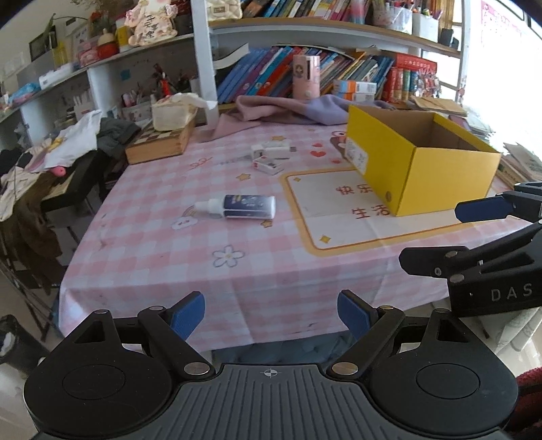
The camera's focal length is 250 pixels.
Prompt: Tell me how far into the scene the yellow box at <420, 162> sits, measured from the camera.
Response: The yellow box at <420, 162> is at a depth of 29.1 centimeters.

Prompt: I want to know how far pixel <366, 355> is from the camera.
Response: The estimated depth of pixel <366, 355> from the camera is 6.4 centimeters.

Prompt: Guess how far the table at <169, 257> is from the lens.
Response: In camera coordinates, the table at <169, 257> has a depth of 31.4 centimeters.

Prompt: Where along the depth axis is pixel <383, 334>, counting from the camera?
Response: The camera is separated from pixel <383, 334> by 7.4 centimeters.

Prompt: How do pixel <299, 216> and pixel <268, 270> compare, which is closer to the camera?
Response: Comparing pixel <299, 216> with pixel <268, 270>, the nearer to the camera is pixel <268, 270>.

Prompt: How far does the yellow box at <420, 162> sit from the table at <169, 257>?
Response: Taking depth into account, the table at <169, 257> and the yellow box at <420, 162> are 36.0 centimeters apart.

